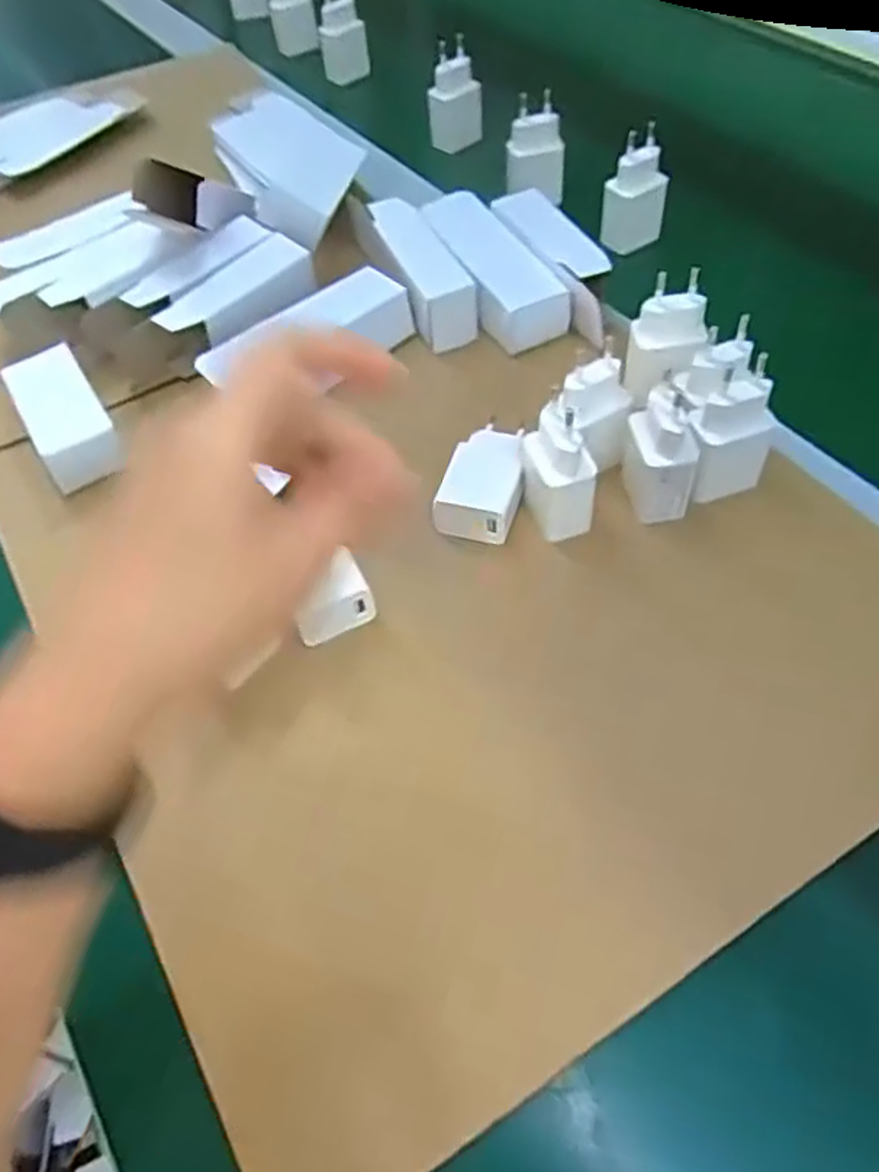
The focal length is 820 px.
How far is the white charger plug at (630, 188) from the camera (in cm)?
57.8
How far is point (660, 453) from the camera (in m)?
0.399
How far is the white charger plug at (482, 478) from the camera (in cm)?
44.3
